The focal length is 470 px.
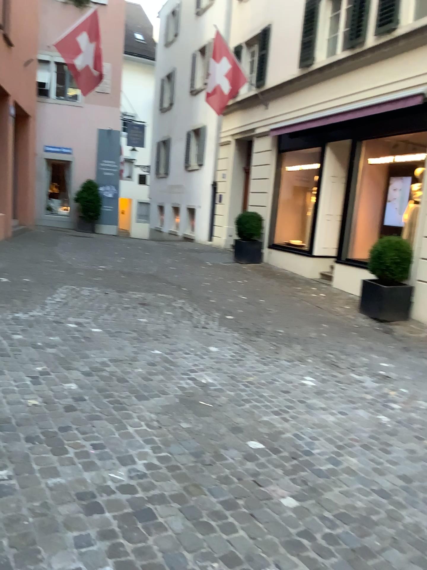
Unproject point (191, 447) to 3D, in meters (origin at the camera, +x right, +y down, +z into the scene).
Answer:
(-0.12, 0.95, 2.67)

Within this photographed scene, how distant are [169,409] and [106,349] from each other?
4.17ft

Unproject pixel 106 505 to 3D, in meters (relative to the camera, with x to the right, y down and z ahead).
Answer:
(-0.45, 0.97, 2.02)

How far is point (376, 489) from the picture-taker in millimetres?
2588

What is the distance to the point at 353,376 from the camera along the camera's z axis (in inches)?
185

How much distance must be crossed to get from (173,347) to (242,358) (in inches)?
26.9

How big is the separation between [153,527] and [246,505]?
494mm

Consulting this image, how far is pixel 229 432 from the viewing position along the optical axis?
2971 mm

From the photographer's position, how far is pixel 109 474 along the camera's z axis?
2250mm

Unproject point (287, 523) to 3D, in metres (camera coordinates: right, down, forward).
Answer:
(0.34, 1.11, 2.14)

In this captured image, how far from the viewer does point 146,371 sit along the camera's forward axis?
380 cm

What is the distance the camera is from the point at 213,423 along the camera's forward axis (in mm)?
3057

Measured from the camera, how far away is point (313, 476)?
261 centimetres

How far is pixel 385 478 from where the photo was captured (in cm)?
274

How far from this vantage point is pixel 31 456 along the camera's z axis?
7.50ft

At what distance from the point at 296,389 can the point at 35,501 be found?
251cm

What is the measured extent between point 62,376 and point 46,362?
0.28 meters
